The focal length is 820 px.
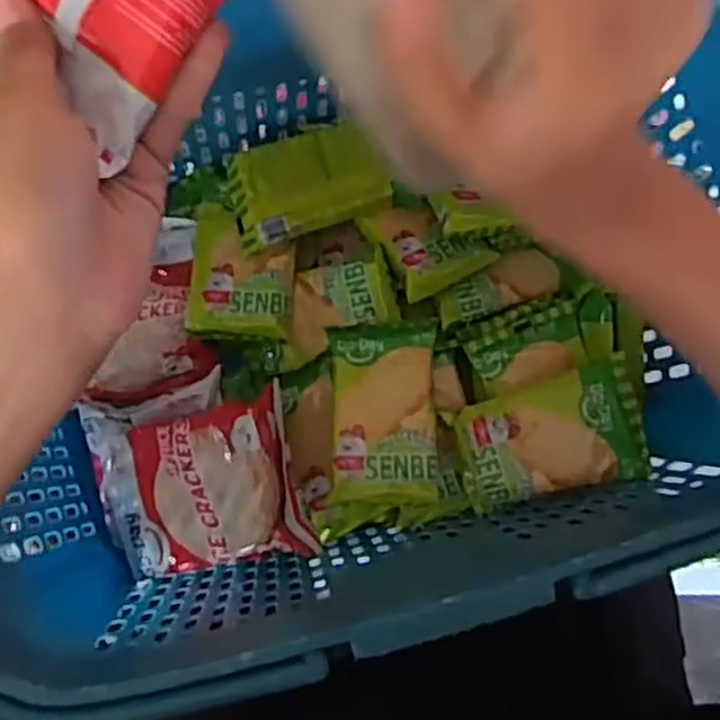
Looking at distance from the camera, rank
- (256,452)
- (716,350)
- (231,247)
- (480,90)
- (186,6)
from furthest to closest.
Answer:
(231,247) → (256,452) → (716,350) → (186,6) → (480,90)

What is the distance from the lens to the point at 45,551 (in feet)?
1.288

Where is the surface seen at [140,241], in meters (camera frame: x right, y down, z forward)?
(-0.072, -0.039, 0.268)

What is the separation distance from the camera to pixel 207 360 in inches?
18.94

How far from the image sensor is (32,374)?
0.803 ft

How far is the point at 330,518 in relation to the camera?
0.454m

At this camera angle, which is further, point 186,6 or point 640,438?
point 640,438

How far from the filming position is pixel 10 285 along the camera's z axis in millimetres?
235

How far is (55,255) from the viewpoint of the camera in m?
0.238

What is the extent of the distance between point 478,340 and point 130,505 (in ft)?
0.664

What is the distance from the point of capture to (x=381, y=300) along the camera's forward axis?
45.3 centimetres

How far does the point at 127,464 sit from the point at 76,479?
0.059 meters

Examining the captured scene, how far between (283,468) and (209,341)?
0.333 ft

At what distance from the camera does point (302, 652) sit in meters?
0.301

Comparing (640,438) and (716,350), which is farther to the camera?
(640,438)

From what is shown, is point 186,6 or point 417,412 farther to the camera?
point 417,412

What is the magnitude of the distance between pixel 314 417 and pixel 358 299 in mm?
70

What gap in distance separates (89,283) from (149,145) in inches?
2.43

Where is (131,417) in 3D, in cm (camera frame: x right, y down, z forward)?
(-12.5, 3.1, 44.8)

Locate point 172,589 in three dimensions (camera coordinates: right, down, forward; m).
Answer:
(-0.099, 0.121, 0.435)

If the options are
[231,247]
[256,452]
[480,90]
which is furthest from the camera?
[231,247]

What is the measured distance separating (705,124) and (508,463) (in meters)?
0.189

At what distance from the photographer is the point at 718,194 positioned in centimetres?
38.5
